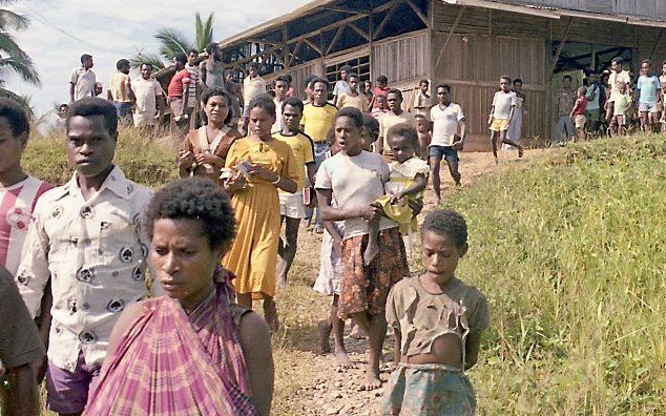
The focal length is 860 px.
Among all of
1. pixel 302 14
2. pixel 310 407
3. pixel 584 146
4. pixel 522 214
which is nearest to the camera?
pixel 310 407

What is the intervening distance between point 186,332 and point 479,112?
16.0 meters

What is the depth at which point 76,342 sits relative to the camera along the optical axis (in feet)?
10.7

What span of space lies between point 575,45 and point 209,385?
19269 millimetres

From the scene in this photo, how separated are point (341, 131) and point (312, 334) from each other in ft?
6.06

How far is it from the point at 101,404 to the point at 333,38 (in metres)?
19.0

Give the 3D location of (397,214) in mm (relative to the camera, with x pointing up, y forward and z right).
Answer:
(-43, 5455, 409)

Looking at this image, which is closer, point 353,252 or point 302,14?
point 353,252

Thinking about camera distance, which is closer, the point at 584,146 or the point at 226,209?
the point at 226,209

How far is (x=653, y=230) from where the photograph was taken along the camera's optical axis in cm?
737

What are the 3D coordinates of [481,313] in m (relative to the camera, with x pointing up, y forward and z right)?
(-0.45, 3.66, 0.63)

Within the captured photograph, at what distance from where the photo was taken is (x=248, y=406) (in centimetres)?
220

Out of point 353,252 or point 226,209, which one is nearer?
point 226,209

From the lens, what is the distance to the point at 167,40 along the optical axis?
1301 inches

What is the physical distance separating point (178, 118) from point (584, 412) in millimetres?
10231

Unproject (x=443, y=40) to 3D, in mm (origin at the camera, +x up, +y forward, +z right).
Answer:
(3398, 17367, 2248)

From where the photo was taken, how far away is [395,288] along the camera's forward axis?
382cm

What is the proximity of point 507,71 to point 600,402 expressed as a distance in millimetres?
14385

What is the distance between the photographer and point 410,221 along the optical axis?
5582mm

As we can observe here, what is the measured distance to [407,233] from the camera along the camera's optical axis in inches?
220

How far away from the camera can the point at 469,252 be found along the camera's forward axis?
777cm

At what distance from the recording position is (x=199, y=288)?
2.31 meters

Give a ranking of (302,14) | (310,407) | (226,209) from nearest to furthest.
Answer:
(226,209) → (310,407) → (302,14)
